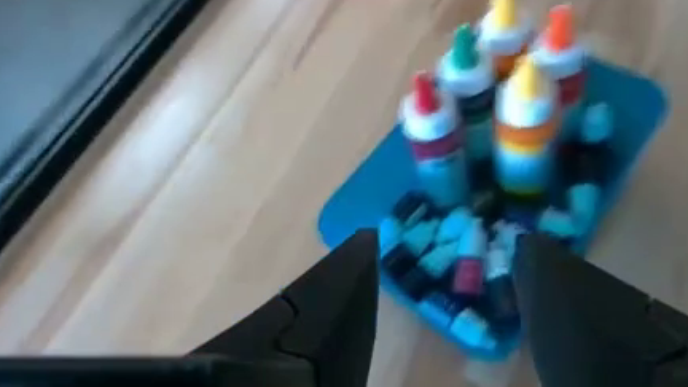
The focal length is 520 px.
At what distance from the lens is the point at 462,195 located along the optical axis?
318 mm

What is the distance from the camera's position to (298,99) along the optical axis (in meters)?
0.424

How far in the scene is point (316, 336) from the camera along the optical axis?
0.065 m

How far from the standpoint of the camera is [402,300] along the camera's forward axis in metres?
0.318

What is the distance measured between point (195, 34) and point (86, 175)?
0.159 m

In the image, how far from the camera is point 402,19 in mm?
433

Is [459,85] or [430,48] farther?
[430,48]

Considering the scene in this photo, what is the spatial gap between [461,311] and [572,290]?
9.03 inches

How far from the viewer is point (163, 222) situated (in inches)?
16.00

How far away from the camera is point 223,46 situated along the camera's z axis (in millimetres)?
479

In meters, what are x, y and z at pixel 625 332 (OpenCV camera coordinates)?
(0.036, 0.018, 0.063)

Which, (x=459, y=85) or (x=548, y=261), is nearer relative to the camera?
(x=548, y=261)

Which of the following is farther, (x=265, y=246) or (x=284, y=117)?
(x=284, y=117)

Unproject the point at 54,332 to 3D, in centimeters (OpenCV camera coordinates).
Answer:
(-19.8, 9.6, 38.8)

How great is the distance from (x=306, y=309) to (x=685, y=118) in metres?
0.346

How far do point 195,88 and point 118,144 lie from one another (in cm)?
7.8

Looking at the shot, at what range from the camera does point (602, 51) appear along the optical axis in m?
0.360

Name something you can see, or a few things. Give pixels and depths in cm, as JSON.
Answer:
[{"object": "bottles", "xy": [504, 101], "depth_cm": 26.9}, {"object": "tub", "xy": [633, 117], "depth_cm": 28.8}]
